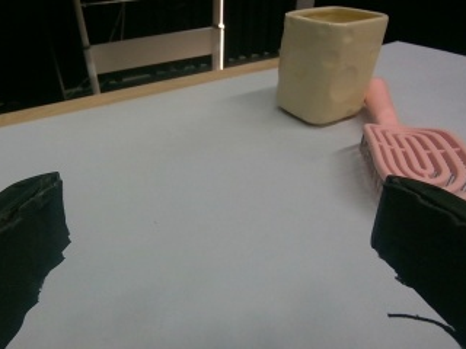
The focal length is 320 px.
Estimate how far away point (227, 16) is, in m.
2.22
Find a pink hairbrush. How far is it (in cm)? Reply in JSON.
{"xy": [421, 154], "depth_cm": 25.2}
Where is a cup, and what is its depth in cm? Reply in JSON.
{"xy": [334, 34], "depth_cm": 29.8}
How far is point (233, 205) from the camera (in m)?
0.26
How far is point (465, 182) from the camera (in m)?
0.23
